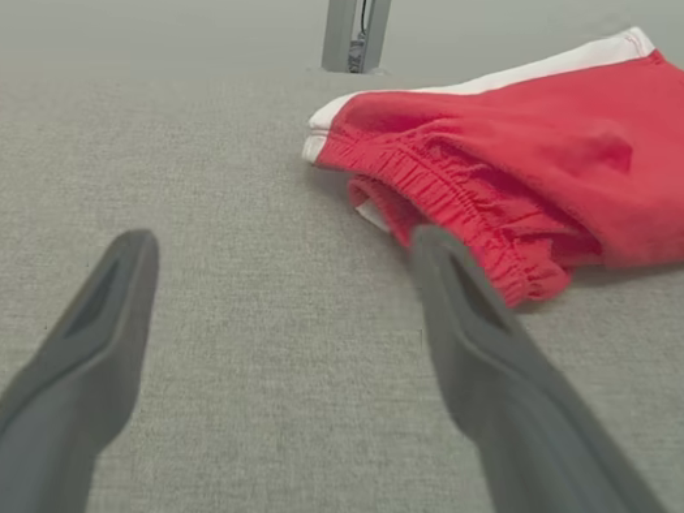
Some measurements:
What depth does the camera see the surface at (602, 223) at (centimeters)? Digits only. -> 24.5
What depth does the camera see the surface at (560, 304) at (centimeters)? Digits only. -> 26.4
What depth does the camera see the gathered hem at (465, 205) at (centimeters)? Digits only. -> 23.9
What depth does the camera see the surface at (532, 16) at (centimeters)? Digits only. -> 73.4
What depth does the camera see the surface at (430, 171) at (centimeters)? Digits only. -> 24.6
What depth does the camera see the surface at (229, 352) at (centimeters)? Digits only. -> 22.4
